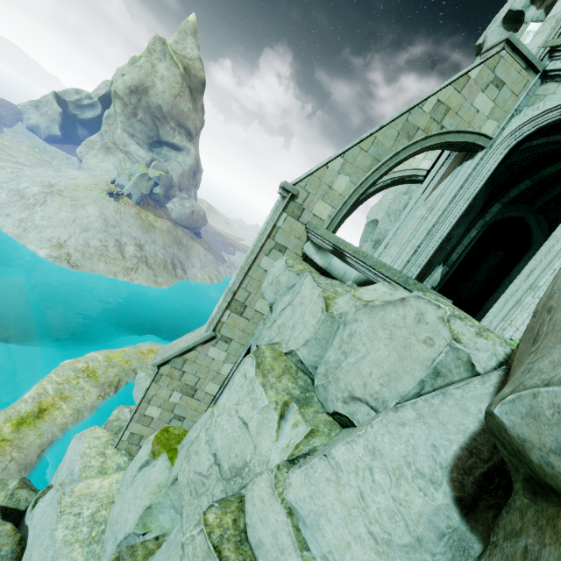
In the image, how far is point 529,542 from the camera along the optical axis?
1.12m

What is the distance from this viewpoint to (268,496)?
2.43m

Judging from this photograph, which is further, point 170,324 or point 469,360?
point 170,324

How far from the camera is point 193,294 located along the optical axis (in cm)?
3888

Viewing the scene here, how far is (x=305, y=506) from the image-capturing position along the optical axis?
224 centimetres

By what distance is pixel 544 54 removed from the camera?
285 inches

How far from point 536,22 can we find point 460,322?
48.6 feet

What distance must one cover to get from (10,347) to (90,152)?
35357mm

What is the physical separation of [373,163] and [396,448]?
7.24 m

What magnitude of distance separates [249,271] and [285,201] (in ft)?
7.24

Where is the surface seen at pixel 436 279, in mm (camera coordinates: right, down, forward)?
(7761, -65, 13914)

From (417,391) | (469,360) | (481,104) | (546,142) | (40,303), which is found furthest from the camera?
(40,303)

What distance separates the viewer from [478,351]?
98.9 inches

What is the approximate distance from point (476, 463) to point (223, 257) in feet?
180

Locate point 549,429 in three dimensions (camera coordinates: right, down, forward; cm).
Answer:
(88, 49, 92)

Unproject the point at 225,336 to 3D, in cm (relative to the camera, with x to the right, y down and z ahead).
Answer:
(-169, 171, 863)

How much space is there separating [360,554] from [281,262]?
4852 mm

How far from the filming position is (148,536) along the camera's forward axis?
6082 mm

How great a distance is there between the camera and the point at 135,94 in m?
40.4

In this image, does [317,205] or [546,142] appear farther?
[546,142]

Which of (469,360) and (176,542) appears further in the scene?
(176,542)

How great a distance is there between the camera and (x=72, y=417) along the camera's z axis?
1491 cm

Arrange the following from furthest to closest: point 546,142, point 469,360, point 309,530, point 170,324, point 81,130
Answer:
point 81,130, point 170,324, point 546,142, point 469,360, point 309,530
